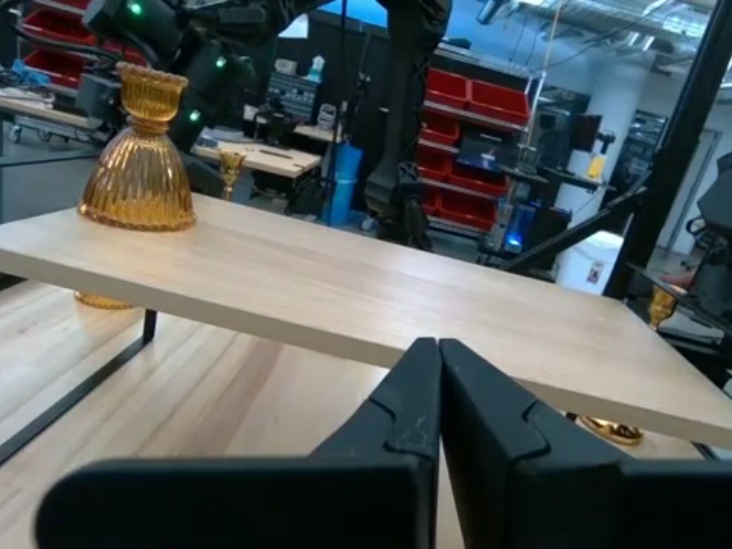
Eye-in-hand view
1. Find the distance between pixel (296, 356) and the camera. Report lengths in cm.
Close to 50cm.
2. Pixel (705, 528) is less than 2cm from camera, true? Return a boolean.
False
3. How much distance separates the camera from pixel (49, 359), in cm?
I'd estimate 41cm.
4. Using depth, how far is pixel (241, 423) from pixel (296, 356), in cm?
Looks like 12cm.
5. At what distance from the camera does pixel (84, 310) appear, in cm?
It's 49cm away.
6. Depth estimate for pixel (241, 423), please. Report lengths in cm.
38cm or so.
